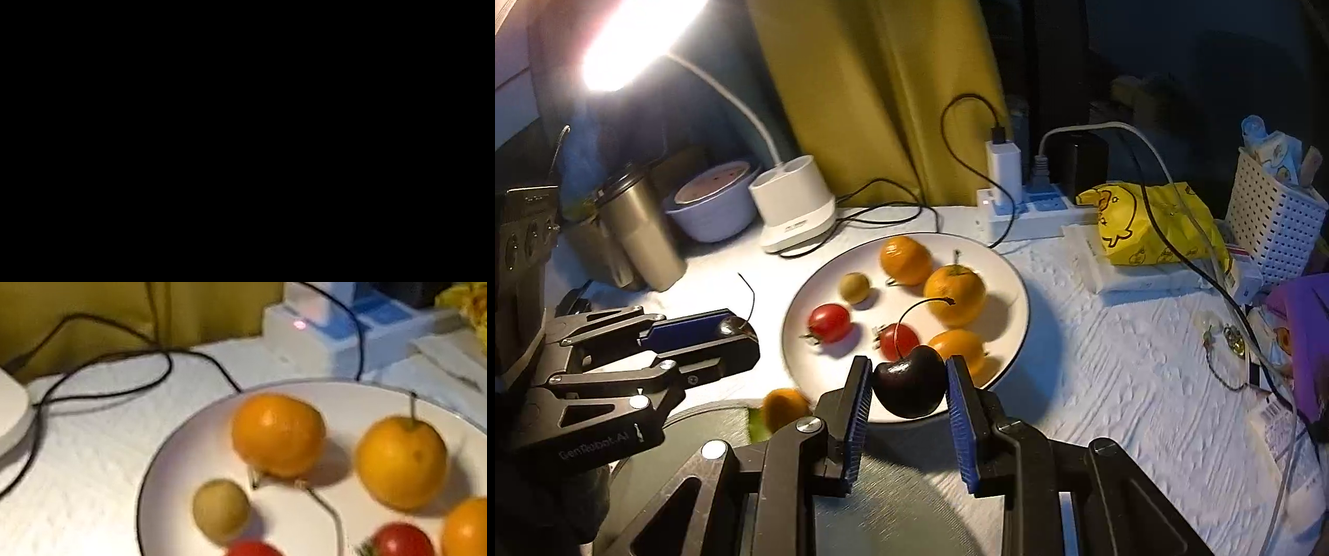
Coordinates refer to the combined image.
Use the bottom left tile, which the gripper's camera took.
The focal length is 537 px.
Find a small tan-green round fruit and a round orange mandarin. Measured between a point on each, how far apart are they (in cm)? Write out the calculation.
Small tan-green round fruit: pixel (220, 509), depth: about 21.4 cm
Round orange mandarin: pixel (277, 434), depth: about 23.2 cm
Offset across the image: about 3.8 cm
Depth offset = 23.2 - 21.4 = 1.8 cm
Distance = sqrt(offset across the image^2 + depth offset^2) = sqrt(3.8^2 + 1.8^2) = 4.2 cm
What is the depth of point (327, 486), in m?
0.257
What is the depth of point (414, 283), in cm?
35.6
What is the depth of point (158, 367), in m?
0.331
